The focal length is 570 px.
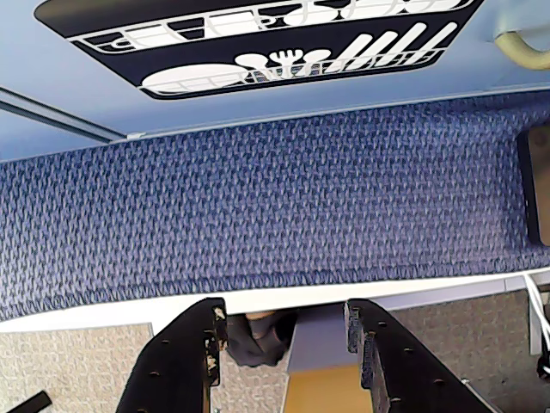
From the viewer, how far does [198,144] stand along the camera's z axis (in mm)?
315

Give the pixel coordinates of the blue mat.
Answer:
(275,197)

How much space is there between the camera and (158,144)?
0.315m

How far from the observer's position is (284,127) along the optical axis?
31.4cm

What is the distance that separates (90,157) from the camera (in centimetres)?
31.6
